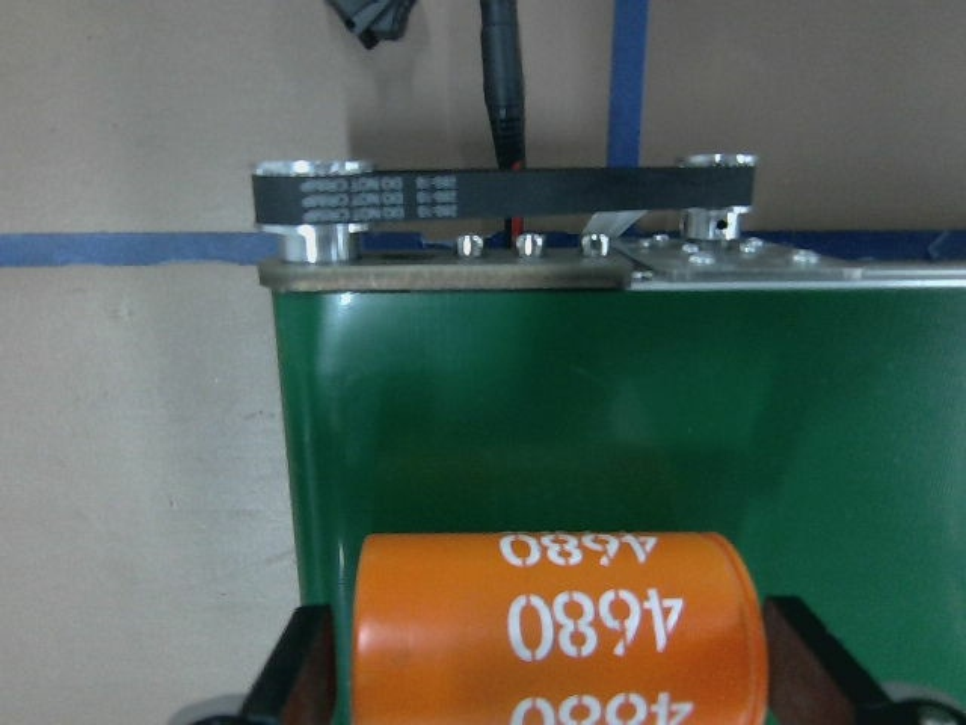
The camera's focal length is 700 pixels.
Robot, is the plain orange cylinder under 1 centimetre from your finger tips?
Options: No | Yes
No
